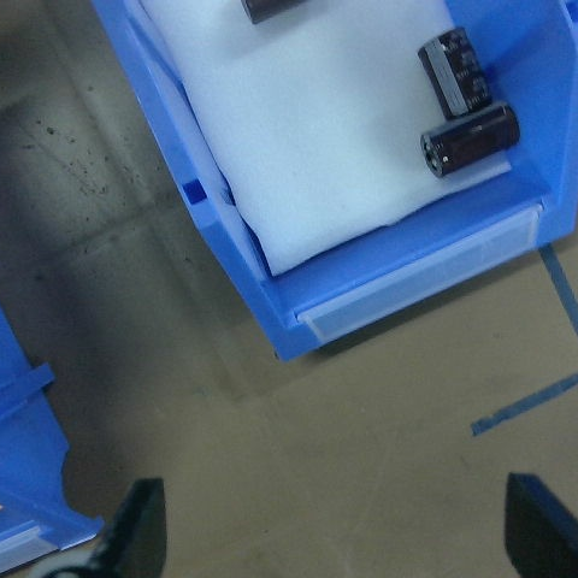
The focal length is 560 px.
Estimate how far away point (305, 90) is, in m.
0.37
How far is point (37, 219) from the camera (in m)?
0.39
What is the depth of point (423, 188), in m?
0.38
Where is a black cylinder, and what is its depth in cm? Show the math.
Pixel: (466, 139)
Edge pixels: (461, 117), (480, 159)
Apparent span = √((480 − 461)² + (159 − 117)²) = 46 px
Physical span ≈ 2.9 cm
Depth = focal length × physical span / apparent span = 560 × 2.9 / 46 = 35.3 cm
